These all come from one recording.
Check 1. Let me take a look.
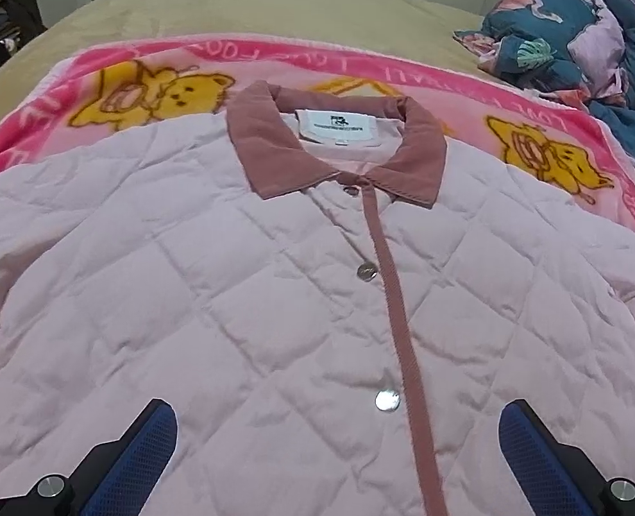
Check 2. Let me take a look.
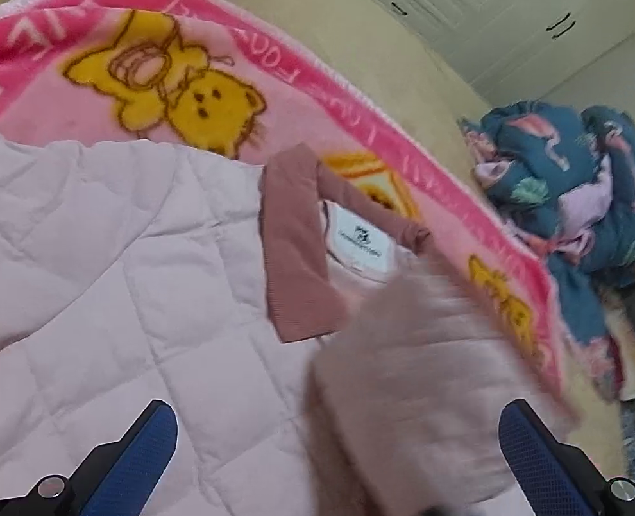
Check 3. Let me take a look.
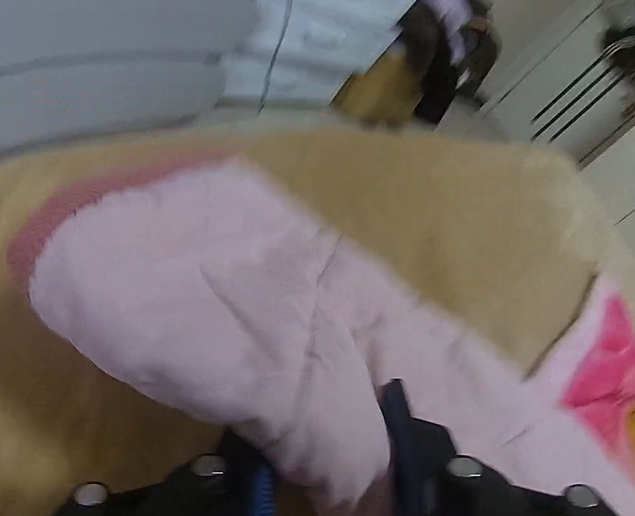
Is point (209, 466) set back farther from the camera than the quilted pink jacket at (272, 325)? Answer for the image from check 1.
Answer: No.
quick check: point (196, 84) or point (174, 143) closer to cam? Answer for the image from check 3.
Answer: Point (174, 143).
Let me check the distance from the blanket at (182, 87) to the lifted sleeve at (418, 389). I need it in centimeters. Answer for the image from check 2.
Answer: Approximately 36 centimeters.
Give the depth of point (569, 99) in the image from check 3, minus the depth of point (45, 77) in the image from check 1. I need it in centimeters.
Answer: 190 centimeters.
